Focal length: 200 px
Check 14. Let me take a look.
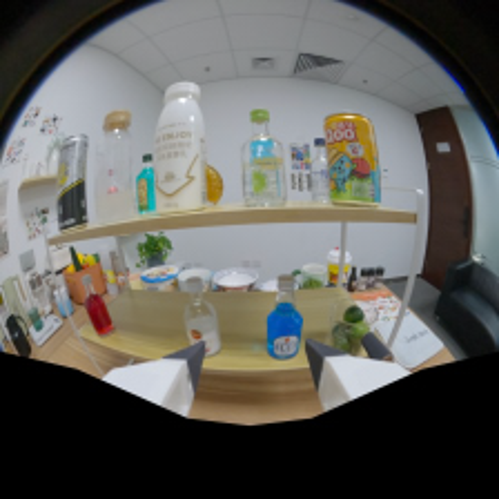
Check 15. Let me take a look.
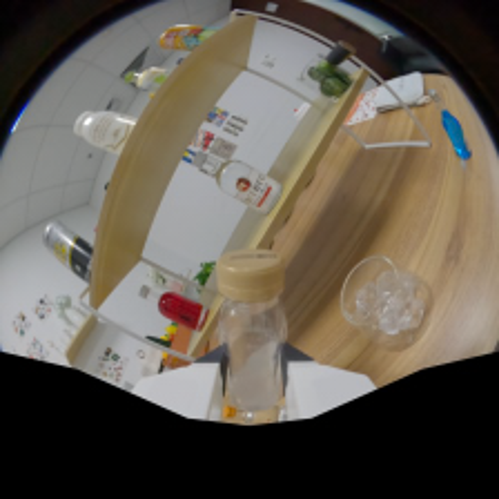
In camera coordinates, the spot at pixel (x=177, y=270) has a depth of 1.827 m.
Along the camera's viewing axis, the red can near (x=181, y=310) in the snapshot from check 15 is 0.237 m out.
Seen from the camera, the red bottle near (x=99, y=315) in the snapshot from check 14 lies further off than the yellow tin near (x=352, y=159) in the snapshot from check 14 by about 0.075 m.
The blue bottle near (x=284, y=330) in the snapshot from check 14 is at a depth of 0.190 m.
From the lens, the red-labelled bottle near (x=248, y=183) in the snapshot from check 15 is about 0.184 m away.
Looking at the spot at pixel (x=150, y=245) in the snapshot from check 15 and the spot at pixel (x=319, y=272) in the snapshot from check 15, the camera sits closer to the spot at pixel (x=319, y=272) in the snapshot from check 15.
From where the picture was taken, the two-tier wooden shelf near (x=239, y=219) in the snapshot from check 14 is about 0.144 m away.
